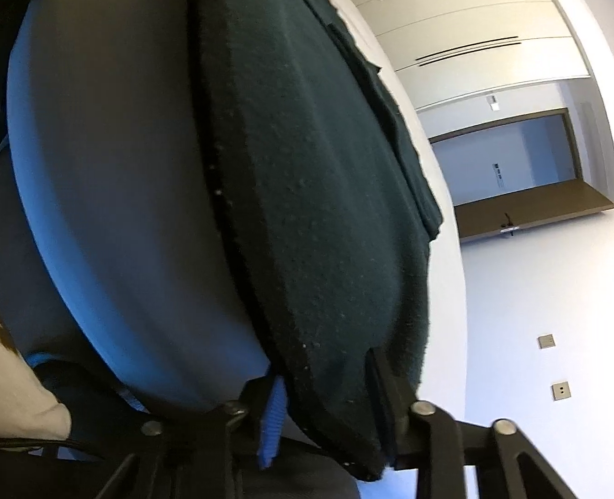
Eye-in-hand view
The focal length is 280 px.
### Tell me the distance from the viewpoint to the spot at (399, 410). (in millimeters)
Around 71mm

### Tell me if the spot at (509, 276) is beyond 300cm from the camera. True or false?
False

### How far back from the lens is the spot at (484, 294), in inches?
Around 63.5in

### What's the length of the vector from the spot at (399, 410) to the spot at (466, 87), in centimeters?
Around 269.7cm

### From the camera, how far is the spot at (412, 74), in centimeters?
Around 202.8cm

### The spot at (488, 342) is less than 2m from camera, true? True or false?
True

